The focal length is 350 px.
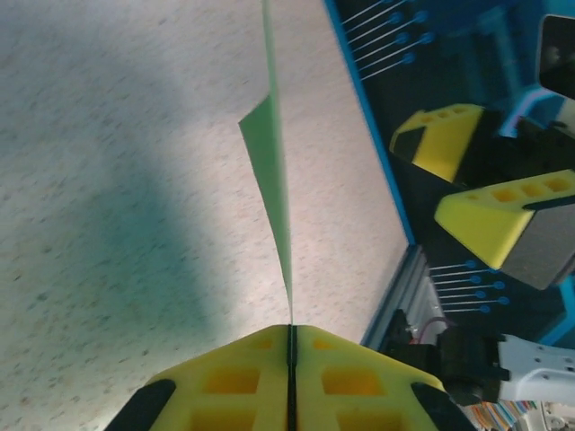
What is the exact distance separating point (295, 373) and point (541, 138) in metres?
0.223

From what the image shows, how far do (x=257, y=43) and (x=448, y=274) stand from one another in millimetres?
607

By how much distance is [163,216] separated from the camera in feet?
0.873

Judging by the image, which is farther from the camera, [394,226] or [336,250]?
[394,226]

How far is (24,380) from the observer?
181mm

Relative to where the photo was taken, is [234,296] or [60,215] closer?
[60,215]

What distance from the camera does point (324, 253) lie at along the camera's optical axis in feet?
1.447

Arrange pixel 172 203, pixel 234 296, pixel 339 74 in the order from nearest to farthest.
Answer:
pixel 172 203 < pixel 234 296 < pixel 339 74

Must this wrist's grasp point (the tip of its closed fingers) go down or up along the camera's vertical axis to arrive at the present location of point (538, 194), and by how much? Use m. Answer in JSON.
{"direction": "up", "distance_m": 0.044}

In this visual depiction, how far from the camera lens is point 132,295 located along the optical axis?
0.235m

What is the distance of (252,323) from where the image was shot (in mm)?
319

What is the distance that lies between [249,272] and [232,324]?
0.167ft

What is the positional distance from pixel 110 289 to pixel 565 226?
0.830 feet

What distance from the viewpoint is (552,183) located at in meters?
0.166

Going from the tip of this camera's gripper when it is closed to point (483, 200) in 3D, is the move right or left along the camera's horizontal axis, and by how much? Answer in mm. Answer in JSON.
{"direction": "right", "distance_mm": 92}

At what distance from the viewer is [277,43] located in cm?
45.4

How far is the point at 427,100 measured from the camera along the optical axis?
650 mm

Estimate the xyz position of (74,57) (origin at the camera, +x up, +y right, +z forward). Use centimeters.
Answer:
(10.7, -14.5, 23.5)

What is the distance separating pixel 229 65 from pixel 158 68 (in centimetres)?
9.5

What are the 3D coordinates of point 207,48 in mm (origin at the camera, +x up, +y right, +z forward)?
(165, -80, 344)

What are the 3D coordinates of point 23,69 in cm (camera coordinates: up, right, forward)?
(8.8, -16.0, 20.9)

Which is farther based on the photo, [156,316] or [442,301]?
[442,301]

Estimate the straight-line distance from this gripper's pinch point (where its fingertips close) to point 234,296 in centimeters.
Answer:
22.3

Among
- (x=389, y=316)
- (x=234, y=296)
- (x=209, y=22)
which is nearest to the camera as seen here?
(x=234, y=296)

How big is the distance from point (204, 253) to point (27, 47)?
181 millimetres

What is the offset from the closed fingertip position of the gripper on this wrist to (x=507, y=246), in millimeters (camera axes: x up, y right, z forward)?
(20, 101, 69)

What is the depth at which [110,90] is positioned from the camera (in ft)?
0.828
